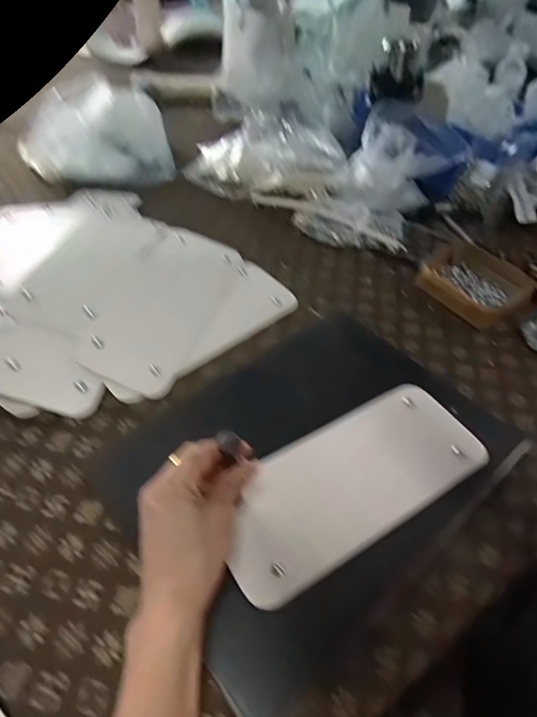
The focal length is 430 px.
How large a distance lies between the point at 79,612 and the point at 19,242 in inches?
20.52

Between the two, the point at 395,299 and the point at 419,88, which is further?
the point at 419,88

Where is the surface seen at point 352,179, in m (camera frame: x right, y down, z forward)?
(0.142, -0.303, 0.735)

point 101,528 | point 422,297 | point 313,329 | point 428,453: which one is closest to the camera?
point 101,528

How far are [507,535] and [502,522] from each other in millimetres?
12

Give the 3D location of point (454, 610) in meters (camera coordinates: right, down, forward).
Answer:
(0.164, 0.222, 0.384)

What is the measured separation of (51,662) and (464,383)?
513 mm

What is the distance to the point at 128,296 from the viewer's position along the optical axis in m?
0.564

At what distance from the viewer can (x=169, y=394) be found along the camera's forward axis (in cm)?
52.2

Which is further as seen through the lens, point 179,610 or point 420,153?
point 420,153

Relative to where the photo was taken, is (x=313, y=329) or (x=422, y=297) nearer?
(x=313, y=329)

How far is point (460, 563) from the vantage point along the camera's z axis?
0.406 m

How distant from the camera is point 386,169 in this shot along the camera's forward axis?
703 mm

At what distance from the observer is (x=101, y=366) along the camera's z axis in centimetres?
51.4

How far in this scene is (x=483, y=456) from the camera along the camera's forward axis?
466mm

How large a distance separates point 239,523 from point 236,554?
2.7 centimetres

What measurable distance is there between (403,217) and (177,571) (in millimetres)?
707

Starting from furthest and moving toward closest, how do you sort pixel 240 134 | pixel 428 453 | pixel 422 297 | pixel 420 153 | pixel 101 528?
1. pixel 240 134
2. pixel 420 153
3. pixel 422 297
4. pixel 428 453
5. pixel 101 528

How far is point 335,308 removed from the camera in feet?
2.033

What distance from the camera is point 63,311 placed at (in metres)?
0.537

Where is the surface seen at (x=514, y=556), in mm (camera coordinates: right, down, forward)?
(239, 192, 422)

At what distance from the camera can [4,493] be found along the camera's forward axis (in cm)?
43.2

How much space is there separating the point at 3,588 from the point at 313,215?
26.02 inches
